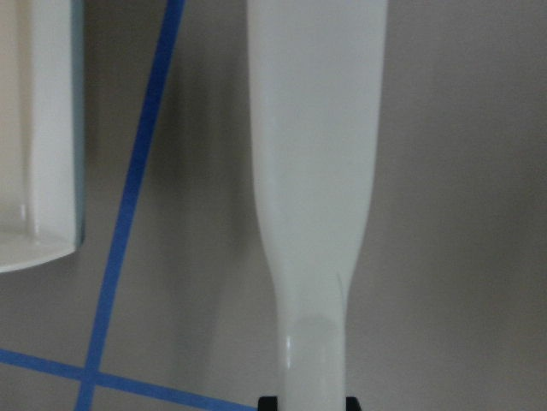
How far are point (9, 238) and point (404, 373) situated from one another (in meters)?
0.277

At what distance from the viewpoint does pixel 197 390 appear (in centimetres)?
27.6

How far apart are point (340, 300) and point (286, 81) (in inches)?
3.26

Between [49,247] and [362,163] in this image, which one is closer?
[362,163]

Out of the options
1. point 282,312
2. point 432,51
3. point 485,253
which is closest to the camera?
point 282,312

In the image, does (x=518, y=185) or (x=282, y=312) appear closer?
(x=282, y=312)

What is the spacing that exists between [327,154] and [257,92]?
0.037 metres

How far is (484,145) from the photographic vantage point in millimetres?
251

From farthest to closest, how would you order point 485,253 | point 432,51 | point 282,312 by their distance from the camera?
point 485,253 → point 432,51 → point 282,312

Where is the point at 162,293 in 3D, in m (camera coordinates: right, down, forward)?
(-0.074, 0.059, 0.263)

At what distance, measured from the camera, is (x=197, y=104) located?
0.242 metres

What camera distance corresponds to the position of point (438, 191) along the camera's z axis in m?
0.255

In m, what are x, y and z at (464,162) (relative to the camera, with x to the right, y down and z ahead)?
(0.121, -0.027, 0.252)

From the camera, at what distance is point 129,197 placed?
0.252 meters

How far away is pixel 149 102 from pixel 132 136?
2.4cm

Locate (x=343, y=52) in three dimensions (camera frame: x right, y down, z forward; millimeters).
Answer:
(26, -57, 150)

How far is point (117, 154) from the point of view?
0.247 m

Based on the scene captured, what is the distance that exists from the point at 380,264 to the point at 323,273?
0.133 metres

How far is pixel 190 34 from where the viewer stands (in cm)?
23.5

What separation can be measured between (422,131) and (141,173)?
179 millimetres

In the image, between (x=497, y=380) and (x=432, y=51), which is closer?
(x=432, y=51)

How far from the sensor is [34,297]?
26.2 centimetres

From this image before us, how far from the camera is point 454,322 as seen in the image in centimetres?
27.1
